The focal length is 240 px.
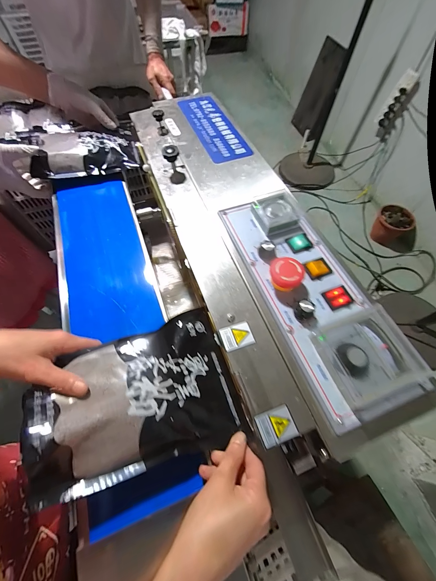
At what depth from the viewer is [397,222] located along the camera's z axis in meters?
1.323

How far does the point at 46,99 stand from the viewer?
540 millimetres

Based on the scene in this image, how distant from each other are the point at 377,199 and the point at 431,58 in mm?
648

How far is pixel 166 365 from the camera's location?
0.971 ft

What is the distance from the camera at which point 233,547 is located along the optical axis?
199mm

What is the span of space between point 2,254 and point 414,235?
1.841 metres

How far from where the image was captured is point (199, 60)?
4.122ft

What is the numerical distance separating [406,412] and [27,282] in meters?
0.930

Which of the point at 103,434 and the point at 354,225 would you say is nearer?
the point at 103,434

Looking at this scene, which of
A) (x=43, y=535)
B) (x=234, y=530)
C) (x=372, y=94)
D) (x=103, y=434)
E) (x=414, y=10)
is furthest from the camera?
(x=372, y=94)

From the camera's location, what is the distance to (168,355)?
30.5 cm

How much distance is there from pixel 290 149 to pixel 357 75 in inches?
24.88

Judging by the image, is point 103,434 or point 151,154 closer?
point 103,434

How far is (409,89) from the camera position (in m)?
1.155

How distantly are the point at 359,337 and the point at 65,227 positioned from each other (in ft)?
2.200

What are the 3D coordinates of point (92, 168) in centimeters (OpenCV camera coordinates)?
(-26.7, -26.0, 51.5)

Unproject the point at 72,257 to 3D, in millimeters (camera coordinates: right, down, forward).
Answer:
(-396, -90, 659)

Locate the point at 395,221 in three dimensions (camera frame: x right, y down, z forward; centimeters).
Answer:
(97.1, -38.0, 132.8)

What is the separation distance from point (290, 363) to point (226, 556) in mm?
163

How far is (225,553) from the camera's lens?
19.5 centimetres

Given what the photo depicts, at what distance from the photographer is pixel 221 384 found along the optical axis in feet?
1.024

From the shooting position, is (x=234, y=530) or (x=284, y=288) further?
(x=284, y=288)

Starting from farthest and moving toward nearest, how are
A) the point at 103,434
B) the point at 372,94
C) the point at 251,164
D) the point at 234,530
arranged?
the point at 372,94 → the point at 251,164 → the point at 103,434 → the point at 234,530
